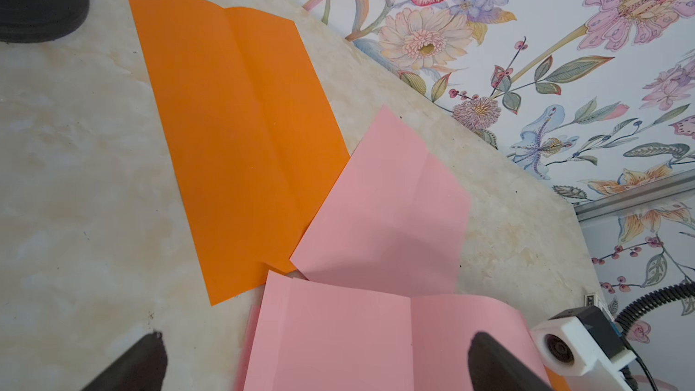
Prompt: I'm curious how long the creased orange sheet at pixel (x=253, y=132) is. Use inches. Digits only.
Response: 11.6

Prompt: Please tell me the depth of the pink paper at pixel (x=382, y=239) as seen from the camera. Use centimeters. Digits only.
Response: 36.3

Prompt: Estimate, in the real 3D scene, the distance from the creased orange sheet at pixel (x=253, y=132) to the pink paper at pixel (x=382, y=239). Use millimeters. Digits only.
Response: 186

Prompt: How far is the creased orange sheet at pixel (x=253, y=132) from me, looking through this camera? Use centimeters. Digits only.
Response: 32.3

